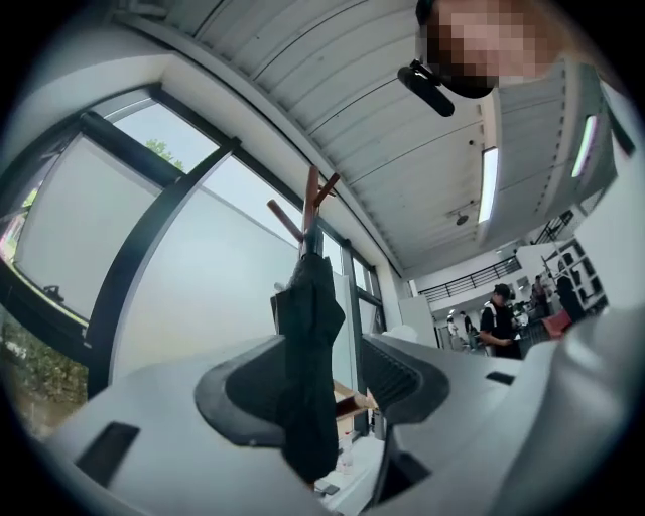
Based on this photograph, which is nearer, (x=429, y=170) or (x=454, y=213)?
(x=429, y=170)

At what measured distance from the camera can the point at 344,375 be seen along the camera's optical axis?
112.3 centimetres

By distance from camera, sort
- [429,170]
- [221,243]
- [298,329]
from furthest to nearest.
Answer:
[429,170]
[221,243]
[298,329]

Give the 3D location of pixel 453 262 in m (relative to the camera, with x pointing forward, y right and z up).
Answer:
(2.688, 2.755, -0.086)

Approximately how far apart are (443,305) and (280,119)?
7582 millimetres

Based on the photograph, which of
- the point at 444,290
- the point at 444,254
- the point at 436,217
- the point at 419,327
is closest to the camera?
the point at 419,327

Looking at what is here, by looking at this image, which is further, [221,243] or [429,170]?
[429,170]

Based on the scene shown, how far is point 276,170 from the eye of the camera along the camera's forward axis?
4.159 feet

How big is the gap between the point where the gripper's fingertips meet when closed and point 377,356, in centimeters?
4.3

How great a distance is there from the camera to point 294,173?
1.304m

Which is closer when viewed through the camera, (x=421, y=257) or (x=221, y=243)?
(x=221, y=243)

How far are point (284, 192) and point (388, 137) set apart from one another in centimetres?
119.7

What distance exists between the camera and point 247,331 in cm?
70.7

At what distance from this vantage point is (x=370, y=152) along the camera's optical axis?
4.526 ft

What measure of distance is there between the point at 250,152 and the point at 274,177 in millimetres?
319

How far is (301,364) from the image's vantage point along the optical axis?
0.117 metres

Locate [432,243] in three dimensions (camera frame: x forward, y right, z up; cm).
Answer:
(260.8, 212.7, 29.8)

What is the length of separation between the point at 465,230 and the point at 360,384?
3087mm

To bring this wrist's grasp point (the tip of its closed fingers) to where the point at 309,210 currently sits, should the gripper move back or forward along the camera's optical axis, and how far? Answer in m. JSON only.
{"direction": "forward", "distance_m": 0.166}

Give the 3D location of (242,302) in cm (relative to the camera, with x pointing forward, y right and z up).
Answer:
(74.5, -44.3, -24.0)

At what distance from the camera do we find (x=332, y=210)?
5.505ft

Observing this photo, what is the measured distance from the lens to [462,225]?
84.84 inches

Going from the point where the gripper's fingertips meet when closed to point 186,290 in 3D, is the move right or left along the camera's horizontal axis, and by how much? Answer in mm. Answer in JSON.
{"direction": "left", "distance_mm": 627}

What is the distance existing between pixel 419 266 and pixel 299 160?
10.930ft

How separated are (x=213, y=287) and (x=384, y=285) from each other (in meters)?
2.402

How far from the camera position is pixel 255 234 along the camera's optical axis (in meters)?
0.976

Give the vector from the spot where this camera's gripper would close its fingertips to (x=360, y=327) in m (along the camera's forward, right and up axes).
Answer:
(1.328, 0.354, -0.642)
